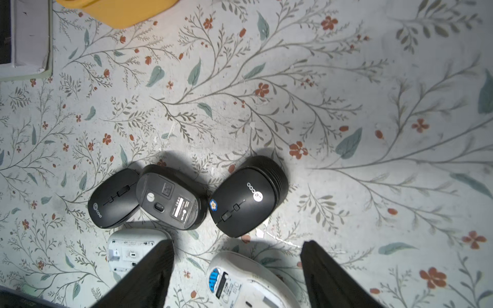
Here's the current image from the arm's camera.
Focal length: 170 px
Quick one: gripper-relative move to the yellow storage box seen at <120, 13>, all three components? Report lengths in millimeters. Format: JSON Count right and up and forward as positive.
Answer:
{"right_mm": -148, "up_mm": 135, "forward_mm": 198}
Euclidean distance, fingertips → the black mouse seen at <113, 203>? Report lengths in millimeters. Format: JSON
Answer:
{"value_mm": 219}
